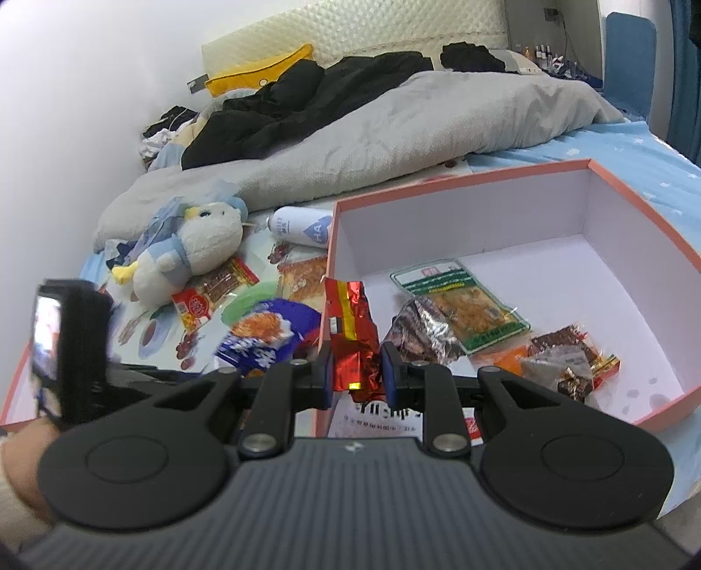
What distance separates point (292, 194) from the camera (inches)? 23.7 inches or so.
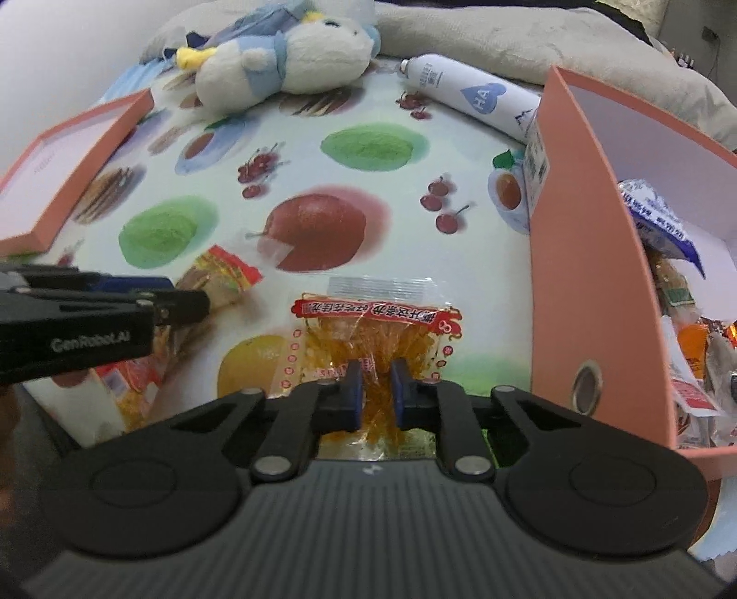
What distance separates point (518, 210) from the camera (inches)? 10.9 inches or so.
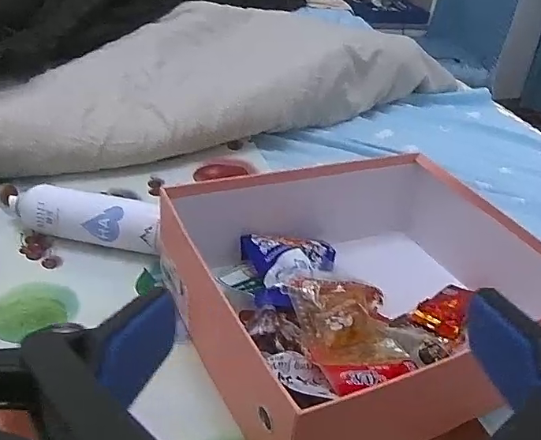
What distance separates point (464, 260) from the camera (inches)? 26.9 inches or so.
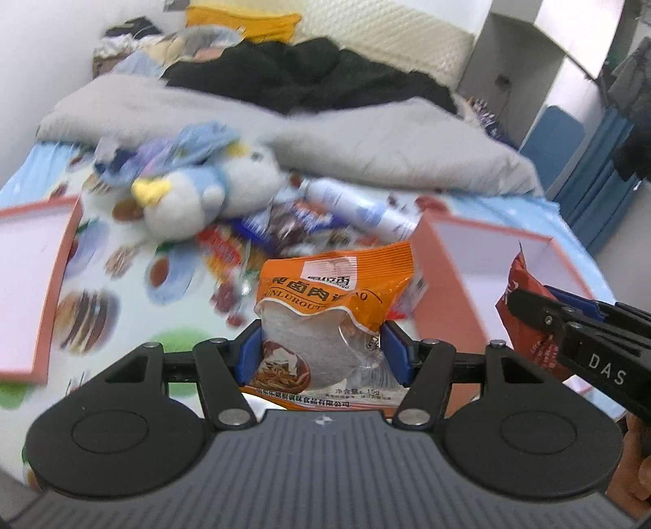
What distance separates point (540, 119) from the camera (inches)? 57.8 inches or so.
